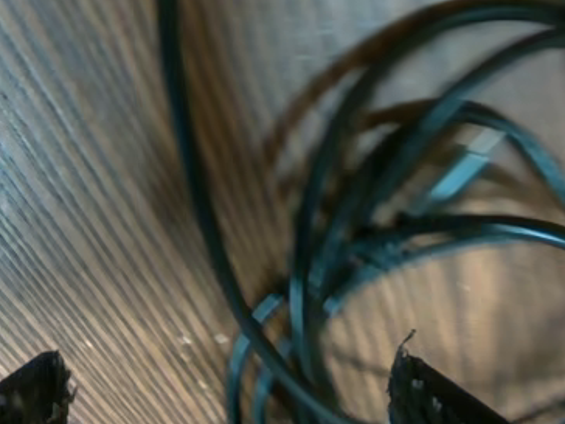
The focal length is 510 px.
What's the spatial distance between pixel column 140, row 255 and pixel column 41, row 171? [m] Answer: About 0.032 metres, straight-line.
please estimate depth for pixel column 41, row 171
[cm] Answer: Close to 11.0 centimetres.
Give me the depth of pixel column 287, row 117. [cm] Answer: That's 11.7 centimetres.
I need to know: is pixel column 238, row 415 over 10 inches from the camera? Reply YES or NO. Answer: NO
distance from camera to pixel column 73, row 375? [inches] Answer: 5.6 inches.
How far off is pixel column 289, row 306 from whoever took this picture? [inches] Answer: Approximately 5.7 inches.
